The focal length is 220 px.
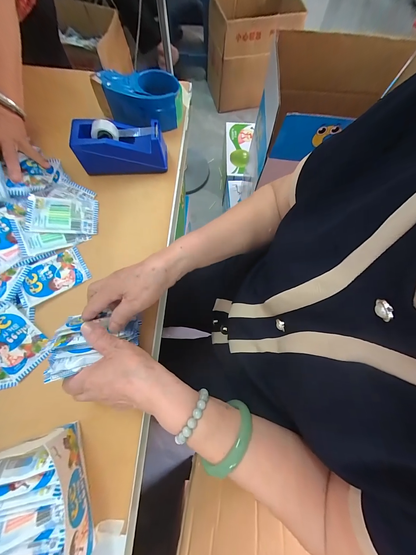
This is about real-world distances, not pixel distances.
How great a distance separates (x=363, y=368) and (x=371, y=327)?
0.111ft

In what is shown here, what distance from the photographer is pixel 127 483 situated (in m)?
0.303

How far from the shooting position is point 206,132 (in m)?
1.203

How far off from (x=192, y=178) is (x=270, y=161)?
74.5 cm

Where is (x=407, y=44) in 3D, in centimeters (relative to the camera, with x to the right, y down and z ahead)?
(43.4, -50.8, 48.0)

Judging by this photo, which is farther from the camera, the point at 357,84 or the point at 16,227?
the point at 357,84

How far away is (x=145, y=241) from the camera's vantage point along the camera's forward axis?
49.2 centimetres

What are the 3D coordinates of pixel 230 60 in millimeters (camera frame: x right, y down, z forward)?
(107, -1023, 1043)

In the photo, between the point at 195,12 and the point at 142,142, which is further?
the point at 195,12

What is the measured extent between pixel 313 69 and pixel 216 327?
0.641 meters

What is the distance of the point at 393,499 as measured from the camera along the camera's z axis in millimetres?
156

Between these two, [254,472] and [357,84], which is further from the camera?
[357,84]

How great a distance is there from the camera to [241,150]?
3.166 ft

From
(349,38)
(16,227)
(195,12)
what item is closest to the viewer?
(16,227)

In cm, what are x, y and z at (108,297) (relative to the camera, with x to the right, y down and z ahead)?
(-12.2, 2.4, 27.1)

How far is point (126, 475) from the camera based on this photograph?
0.307 m

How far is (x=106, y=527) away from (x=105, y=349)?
9.08 inches

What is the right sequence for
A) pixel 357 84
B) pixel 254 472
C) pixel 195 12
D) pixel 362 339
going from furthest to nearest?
pixel 195 12
pixel 357 84
pixel 254 472
pixel 362 339

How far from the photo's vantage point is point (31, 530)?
236mm

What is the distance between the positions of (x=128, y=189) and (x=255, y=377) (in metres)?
0.398

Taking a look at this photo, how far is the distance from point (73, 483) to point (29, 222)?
0.369m

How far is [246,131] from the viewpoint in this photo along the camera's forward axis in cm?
99.2

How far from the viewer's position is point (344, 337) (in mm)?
193
